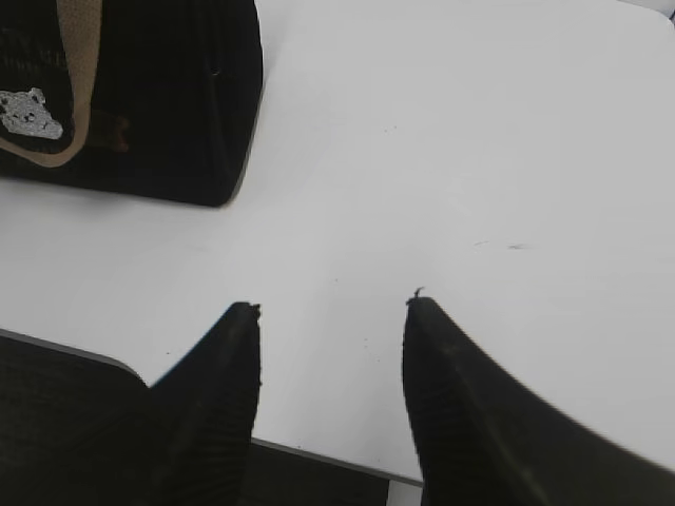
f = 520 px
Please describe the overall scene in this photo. The photo shows a mostly bare white tabletop with a few small dark marks on it. A black bag with a tan strap and a pale animal-shaped design sits at the upper left. Two dark gripper fingers extend into view from the bottom, and a dark area is visible below the edge of the table.
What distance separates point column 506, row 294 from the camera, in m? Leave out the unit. 0.375
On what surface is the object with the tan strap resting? On a white tabletop.
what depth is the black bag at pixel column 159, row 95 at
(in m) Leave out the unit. 0.329
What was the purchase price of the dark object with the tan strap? The price of that object cannot be determined from the photo.
